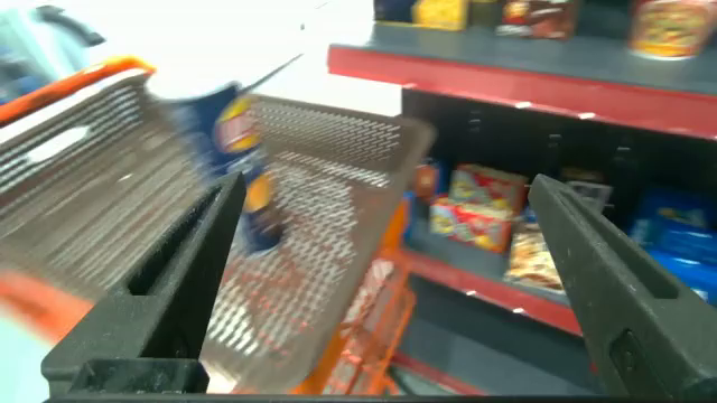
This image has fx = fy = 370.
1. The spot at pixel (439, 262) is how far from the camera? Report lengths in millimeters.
The camera is 721mm from the spot at pixel (439, 262).
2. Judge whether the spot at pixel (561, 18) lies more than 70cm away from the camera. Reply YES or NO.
NO
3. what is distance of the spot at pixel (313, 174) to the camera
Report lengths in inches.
20.7in, roughly.
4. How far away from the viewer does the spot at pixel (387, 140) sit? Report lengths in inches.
I'd say 19.4in.
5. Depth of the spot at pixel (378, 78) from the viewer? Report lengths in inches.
20.8in from the camera.
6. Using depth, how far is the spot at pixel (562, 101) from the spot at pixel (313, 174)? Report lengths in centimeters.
Approximately 33.4cm.
